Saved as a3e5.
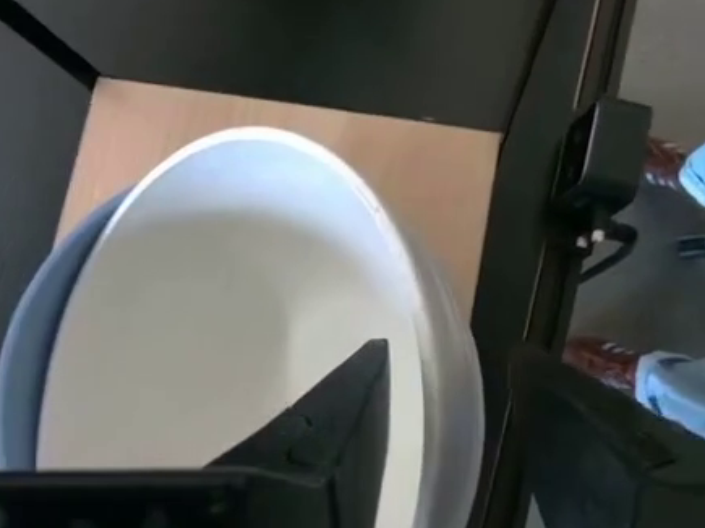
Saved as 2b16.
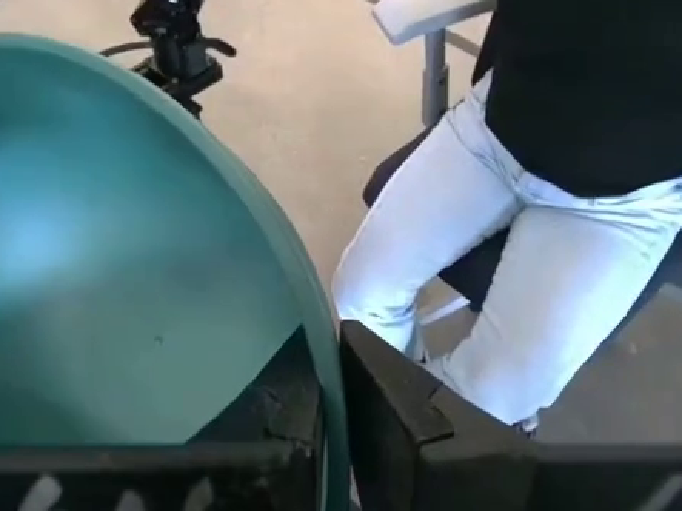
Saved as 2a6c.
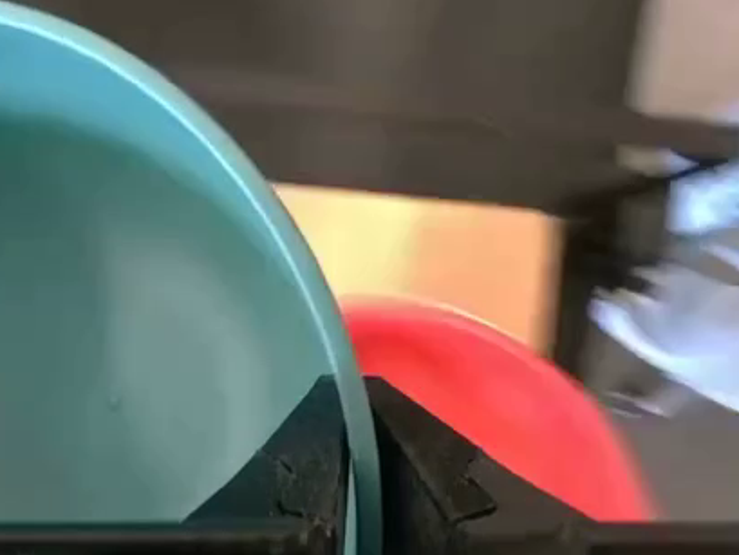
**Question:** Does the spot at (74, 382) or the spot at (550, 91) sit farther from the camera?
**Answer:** The spot at (550, 91) is the farther one.

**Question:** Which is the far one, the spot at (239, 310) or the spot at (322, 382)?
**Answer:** I'd go with the spot at (239, 310).

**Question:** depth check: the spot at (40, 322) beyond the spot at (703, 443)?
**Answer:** no

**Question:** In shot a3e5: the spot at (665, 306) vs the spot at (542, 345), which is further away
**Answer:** The more distant is the spot at (665, 306).

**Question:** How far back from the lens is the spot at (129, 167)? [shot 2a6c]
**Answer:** Estimated at 12.2 cm.

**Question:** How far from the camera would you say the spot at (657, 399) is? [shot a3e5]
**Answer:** Roughly 71.0 cm from the viewpoint.

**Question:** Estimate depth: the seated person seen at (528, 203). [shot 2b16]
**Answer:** Roughly 84.5 cm.

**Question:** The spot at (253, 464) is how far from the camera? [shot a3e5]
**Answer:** Maybe 5.9 cm.

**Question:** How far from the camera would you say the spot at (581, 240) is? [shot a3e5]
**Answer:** Approximately 25.0 cm.

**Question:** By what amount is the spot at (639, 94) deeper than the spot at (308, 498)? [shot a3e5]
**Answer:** Roughly 107.1 cm.

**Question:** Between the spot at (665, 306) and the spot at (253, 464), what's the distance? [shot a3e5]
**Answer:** They're about 120.9 cm apart.

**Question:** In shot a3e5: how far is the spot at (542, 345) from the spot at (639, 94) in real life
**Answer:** I get 109.6 cm.

